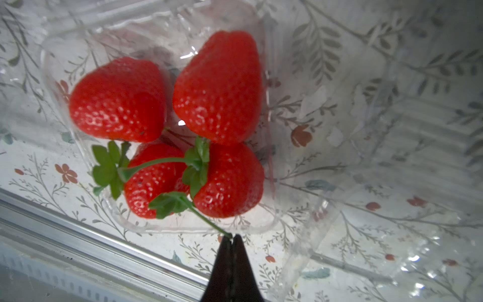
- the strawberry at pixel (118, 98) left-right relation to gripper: left
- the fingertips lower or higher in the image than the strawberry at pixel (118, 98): lower
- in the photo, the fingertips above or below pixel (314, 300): above
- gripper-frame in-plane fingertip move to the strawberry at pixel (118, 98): 5.1 cm left, then 7.3 cm up
